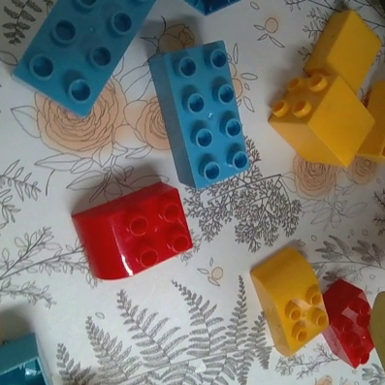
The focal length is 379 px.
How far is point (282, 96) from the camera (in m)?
0.21
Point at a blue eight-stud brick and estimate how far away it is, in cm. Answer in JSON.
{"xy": [201, 114], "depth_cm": 17.3}
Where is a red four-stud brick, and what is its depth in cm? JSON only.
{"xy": [132, 232], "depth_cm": 16.3}
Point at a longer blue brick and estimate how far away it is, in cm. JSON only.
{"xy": [87, 26], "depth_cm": 14.7}
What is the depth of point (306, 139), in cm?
20.0
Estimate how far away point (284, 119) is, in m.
0.20
